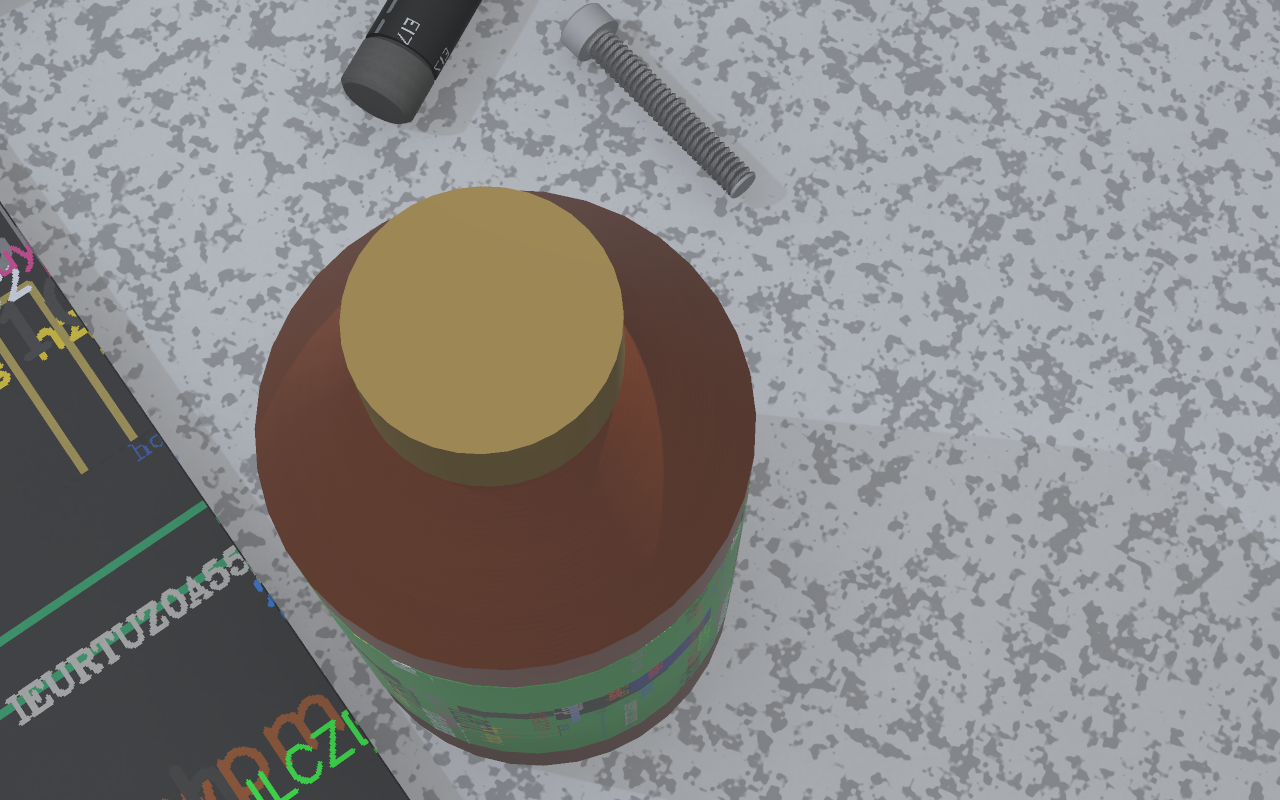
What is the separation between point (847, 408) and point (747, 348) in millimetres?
20

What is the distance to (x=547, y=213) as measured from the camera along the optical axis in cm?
22.4

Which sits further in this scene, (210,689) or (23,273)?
(23,273)

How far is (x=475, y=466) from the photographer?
22.1 centimetres

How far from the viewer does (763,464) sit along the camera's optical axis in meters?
0.345

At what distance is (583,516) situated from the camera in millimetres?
237

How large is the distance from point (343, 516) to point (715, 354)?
0.049 metres

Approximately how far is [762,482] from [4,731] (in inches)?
4.94

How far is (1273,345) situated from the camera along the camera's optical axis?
351 millimetres

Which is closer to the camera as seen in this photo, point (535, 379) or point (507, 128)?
point (535, 379)

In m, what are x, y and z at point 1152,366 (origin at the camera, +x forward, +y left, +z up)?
(0.350, -0.086, 0.006)

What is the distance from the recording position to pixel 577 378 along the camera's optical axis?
21.9 cm

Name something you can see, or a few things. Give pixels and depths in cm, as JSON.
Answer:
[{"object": "bolt", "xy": [653, 96], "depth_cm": 35.8}]

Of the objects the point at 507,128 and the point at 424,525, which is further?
the point at 507,128

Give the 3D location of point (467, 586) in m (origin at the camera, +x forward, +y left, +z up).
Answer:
(0.240, 0.020, -0.021)

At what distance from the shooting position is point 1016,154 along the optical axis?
1.185 feet

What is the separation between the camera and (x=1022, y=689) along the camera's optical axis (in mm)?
334

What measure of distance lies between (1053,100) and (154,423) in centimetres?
16.4
